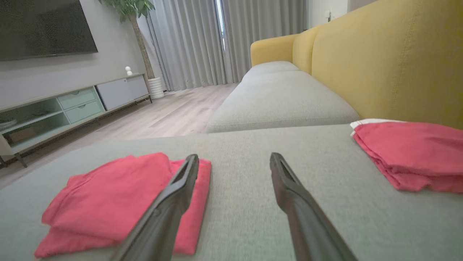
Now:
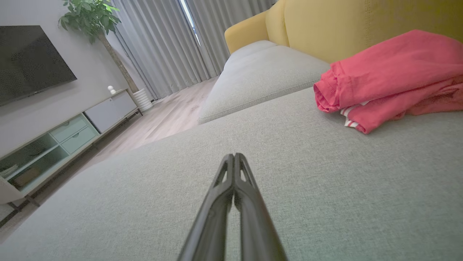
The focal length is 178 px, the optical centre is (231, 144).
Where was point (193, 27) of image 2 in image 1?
[222, 32]
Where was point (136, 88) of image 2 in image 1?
[153, 75]
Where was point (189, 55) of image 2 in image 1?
[211, 56]
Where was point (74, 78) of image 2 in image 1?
[95, 51]
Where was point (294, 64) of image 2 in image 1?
[314, 96]
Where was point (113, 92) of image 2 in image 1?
[129, 73]
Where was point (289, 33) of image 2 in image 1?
[314, 62]
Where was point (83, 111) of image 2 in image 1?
[95, 84]
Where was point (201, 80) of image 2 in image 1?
[217, 83]
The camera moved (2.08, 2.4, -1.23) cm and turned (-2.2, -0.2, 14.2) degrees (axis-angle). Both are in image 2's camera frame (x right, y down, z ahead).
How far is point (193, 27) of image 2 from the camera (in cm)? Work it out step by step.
In image 1: (222, 32)
Lens distortion: small
Corrected for the turn = (222, 32) rotated by (2.2, 0.2, -14.2) degrees = (194, 28)
Disparity in x = 194 - 193 = 1 px, too small to triangulate
Depth by eye ~ 315.6 cm
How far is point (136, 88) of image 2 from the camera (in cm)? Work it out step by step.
In image 1: (153, 75)
Lens distortion: small
Corrected for the turn = (153, 75) rotated by (2.2, 0.2, -14.2) degrees = (137, 89)
Disparity in x = 137 - 136 = 1 px, too small to triangulate
Depth by eye ~ 315.0 cm
